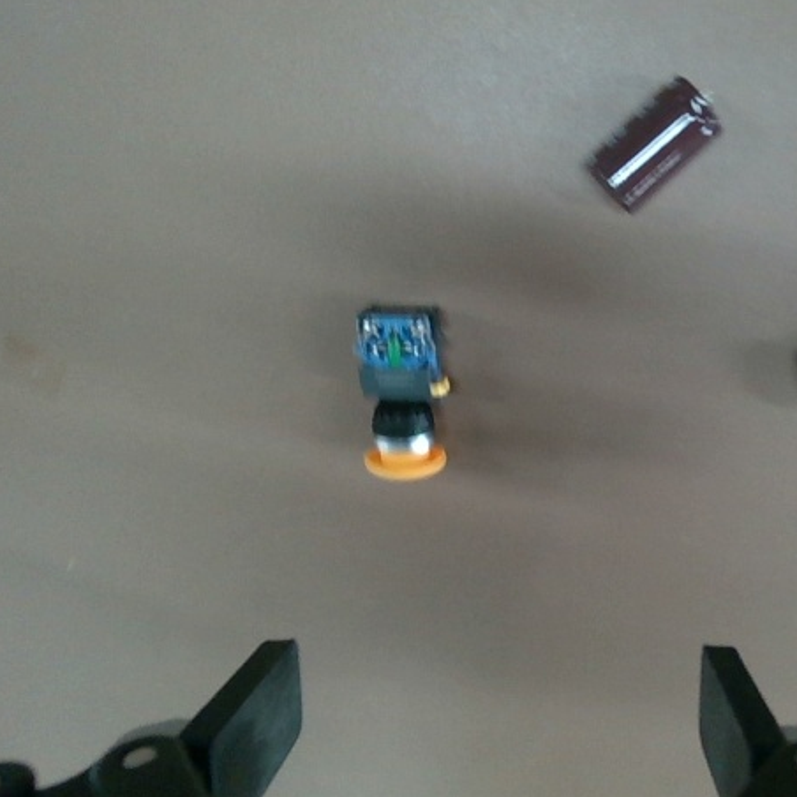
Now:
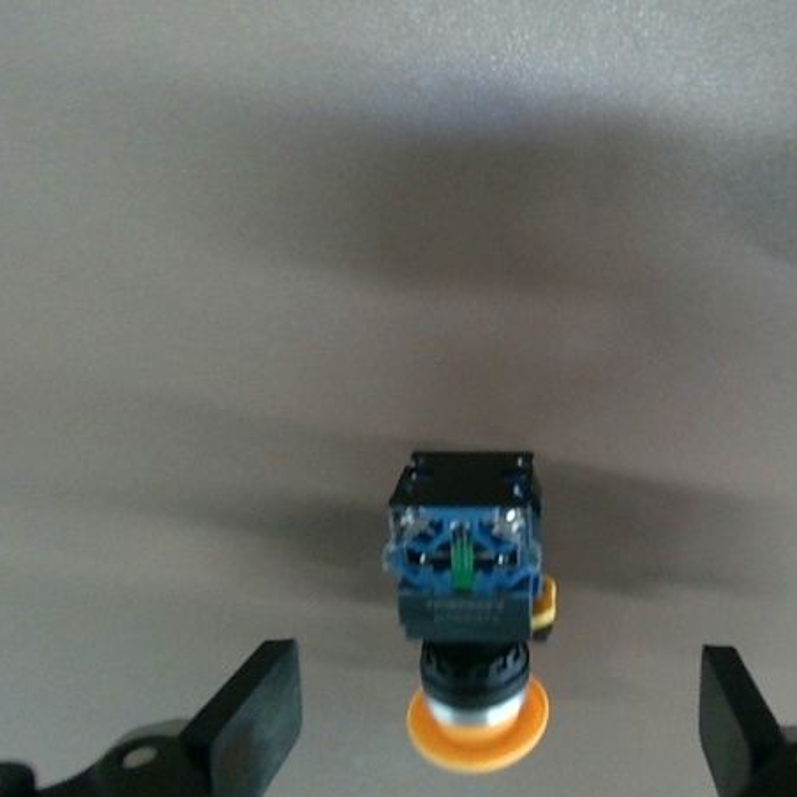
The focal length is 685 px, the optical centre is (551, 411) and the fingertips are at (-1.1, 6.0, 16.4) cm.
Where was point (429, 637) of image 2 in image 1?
[377, 398]
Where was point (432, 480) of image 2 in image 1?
[380, 310]
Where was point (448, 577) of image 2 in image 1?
[387, 360]
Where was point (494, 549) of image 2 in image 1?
[411, 345]
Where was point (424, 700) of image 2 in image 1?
[374, 442]
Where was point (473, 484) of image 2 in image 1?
[401, 309]
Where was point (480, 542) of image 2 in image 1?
[403, 340]
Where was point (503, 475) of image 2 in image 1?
[419, 310]
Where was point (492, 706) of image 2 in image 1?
[410, 440]
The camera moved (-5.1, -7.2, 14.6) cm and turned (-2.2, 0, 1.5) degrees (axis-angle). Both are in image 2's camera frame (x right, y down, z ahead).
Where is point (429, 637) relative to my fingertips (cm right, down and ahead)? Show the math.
Same point in image 1: (377, 398)
Lens distortion: small
With the camera's turn undone = (377, 398) rotated by (2.2, 0, -1.5) degrees = (376, 376)
Disparity in y = 376 - 637 = -261 px
Pixels from centre = 376 - 411 = -35 px
Depth = (focal length · move down - pixels from centre · move ahead) / disparity = (685 · (-7.2) - (-35) · 14.6) / (-261) = (-4932 - (-511)) / (-261) = -4421 / (-261) = 16.9 cm
Right of the camera = (x - centre x) · depth / focal length = (429 - 551) · 16.9 / 685 = -3.0 cm
Down from the camera = (y - centre y) · depth / focal length = (637 - 411) · 16.9 / 685 = 5.6 cm
Offset = (right, down, depth) - fingertips = (-3.0, 5.6, 16.9) - (-1.1, 6.0, 16.4) = (-1.9, -0.4, 0.5) cm
Between the fingers? maybe
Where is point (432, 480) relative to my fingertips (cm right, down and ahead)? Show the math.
Same point in image 1: (380, 310)
Lens distortion: small
With the camera's turn undone = (380, 310) rotated by (2.2, 0, -1.5) degrees = (376, 288)
Disparity in y = 288 - 480 = -192 px
Pixels from centre = 288 - 411 = -123 px
Depth = (focal length · move down - pixels from centre · move ahead) / disparity = (685 · (-7.2) - (-123) · 14.6) / (-192) = (-4932 - (-1795.8)) / (-192) = -3136.2 / (-192) = 16.3 cm
Right of the camera = (x - centre x) · depth / focal length = (432 - 551) · 16.3 / 685 = -2.8 cm
Down from the camera = (y - centre y) · depth / focal length = (480 - 411) · 16.3 / 685 = 1.6 cm
Offset = (right, down, depth) - fingertips = (-2.8, 1.6, 16.3) - (-1.1, 6.0, 16.4) = (-1.7, -4.4, -0.1) cm
Between the fingers? no
